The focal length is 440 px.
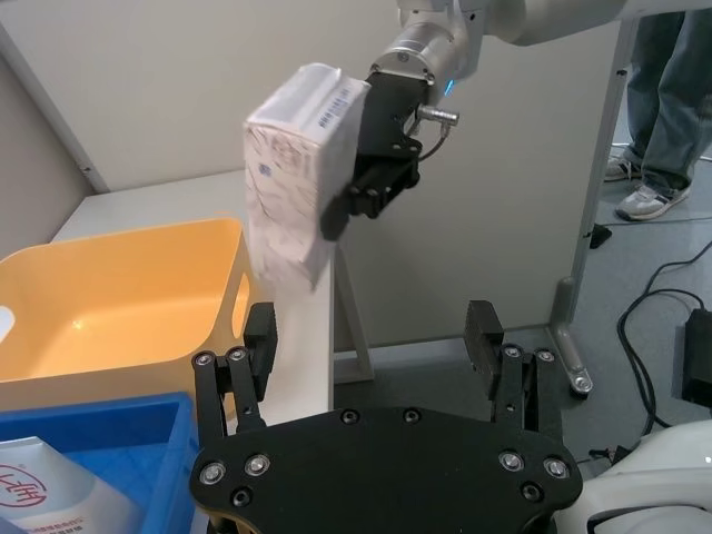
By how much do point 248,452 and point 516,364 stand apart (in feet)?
0.291

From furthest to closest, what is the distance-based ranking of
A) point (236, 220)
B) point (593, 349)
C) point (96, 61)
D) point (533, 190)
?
point (593, 349) > point (533, 190) > point (96, 61) > point (236, 220)

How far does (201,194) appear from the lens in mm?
740

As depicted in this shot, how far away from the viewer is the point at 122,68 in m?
0.662

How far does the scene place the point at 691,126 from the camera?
1299 millimetres

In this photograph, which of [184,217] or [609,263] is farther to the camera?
[609,263]

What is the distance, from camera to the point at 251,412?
0.137 metres

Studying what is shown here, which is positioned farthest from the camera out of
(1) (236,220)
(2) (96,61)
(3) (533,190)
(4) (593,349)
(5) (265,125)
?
(4) (593,349)

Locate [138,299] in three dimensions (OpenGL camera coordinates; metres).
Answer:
(-0.247, -0.036, -0.496)

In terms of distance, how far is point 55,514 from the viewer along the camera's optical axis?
260 millimetres

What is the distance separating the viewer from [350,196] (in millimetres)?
246

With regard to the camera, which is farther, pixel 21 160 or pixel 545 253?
pixel 545 253

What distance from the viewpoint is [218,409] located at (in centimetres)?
13.7

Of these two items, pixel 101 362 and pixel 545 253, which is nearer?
pixel 101 362

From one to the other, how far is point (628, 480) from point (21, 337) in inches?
28.97

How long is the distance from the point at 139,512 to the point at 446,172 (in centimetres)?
69.0

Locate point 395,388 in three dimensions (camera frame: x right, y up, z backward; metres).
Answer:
(0.108, -0.324, -1.176)

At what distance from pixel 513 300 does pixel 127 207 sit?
0.845 metres

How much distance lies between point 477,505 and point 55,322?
1.717ft

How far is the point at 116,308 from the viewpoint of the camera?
0.499 meters

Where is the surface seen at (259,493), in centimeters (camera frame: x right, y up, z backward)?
(-2.2, -5.2, -10.1)

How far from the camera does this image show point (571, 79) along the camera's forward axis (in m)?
0.708

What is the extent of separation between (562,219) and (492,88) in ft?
1.099
